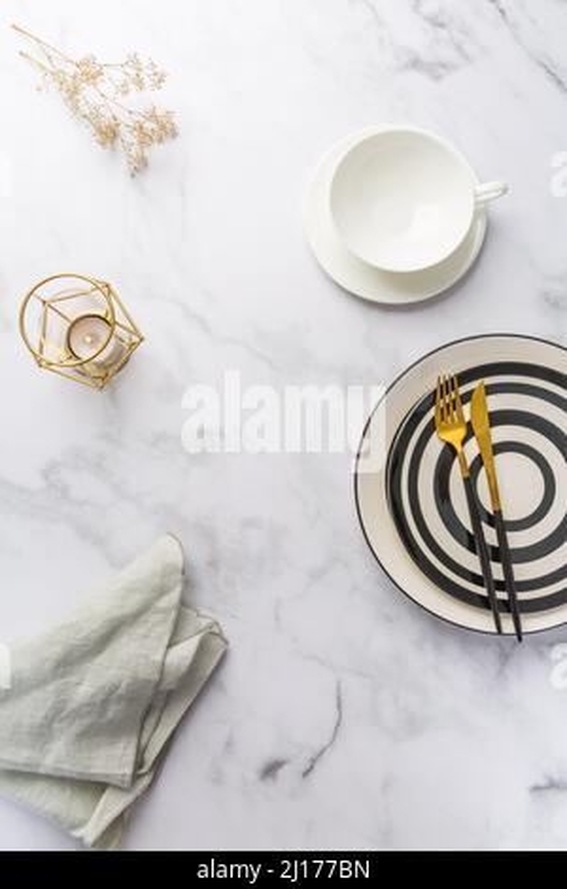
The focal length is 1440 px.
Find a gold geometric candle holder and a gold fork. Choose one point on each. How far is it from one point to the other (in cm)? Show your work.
Gold geometric candle holder: at (78, 328), depth ≈ 115.4 cm
Gold fork: at (456, 439), depth ≈ 114.4 cm
Gap in the image plane ≈ 31.4 cm
Depth gap = 115.4 - 114.4 = 1.0 cm
Total distance = √(gap in the image plane² + depth gap²) = √(31.4² + 1.0²) = 31.4 cm
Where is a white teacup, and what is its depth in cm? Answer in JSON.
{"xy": [407, 199], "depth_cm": 115.8}
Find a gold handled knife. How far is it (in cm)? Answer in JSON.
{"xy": [496, 498], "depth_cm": 113.5}
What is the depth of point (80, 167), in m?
1.184
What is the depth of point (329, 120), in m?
1.179
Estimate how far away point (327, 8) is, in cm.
118.1
